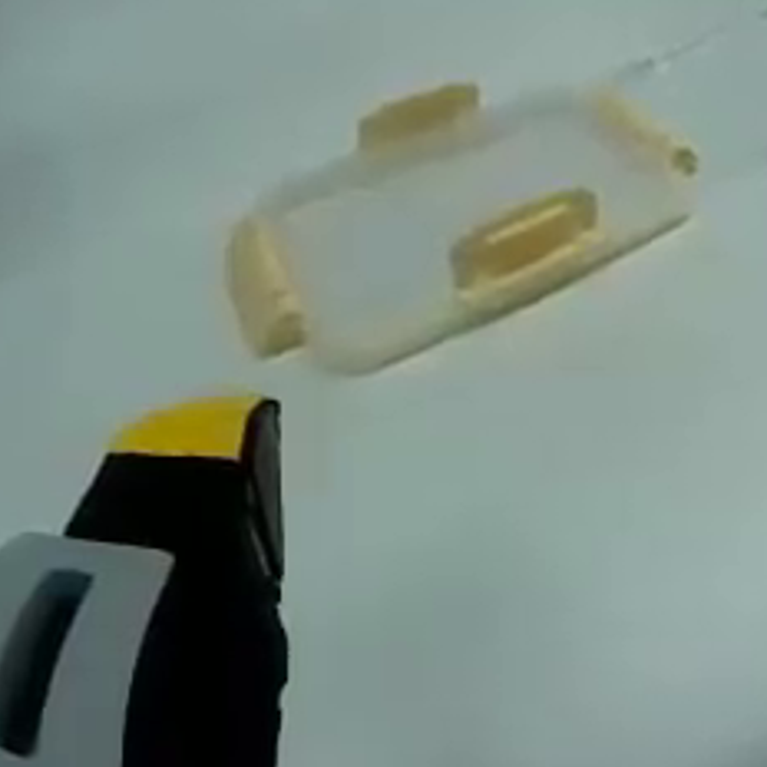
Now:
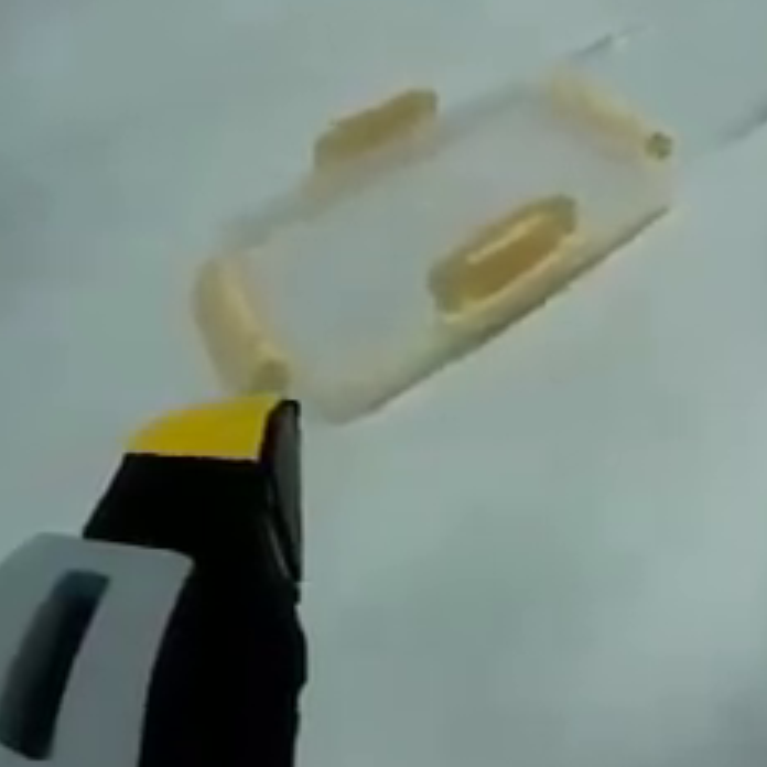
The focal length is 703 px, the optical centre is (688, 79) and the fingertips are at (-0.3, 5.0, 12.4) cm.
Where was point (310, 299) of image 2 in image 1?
[336, 262]
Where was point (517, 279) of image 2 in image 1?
[533, 264]
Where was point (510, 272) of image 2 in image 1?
[527, 256]
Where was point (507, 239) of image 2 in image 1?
[526, 224]
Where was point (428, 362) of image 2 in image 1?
[442, 330]
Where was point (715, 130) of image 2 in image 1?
[746, 151]
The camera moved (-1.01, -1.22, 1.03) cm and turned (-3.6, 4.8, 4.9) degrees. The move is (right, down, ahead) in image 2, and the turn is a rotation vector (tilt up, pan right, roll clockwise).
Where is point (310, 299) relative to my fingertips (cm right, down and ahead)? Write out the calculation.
In image 1: (336, 262)
Lens distortion: too large to triangulate
Depth: about 22.5 cm
Right of the camera: about -14.1 cm
Down from the camera: about 8.2 cm
Offset = (right, down, depth) - fingertips = (-14.1, 8.2, 22.5) - (-0.3, 5.0, 12.4) = (-13.8, 3.2, 10.1) cm
Would closing now pinch that exact spot? no
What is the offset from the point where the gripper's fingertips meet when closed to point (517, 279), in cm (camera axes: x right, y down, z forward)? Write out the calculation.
In image 1: (533, 264)
Lens distortion: small
Without the rotation = (533, 264) rotated by (3.6, -4.8, -4.9) degrees = (488, 236)
Disparity in y = 236 - 279 = -43 px
Pixels from centre = 236 - 79 = 157 px
Depth = (focal length * move down - pixels from centre * move ahead) / disparity = (703 * (-1.22) - 157 * 1.03) / (-43) = (-857.66 - 161.71) / (-43) = -1019.37 / (-43) = 23.7 cm
Right of the camera: about -6.1 cm
Down from the camera: about 7.1 cm
Offset = (right, down, depth) - fingertips = (-6.1, 7.1, 23.7) - (-0.3, 5.0, 12.4) = (-5.8, 2.1, 11.3) cm
Would closing now pinch that exact spot? no
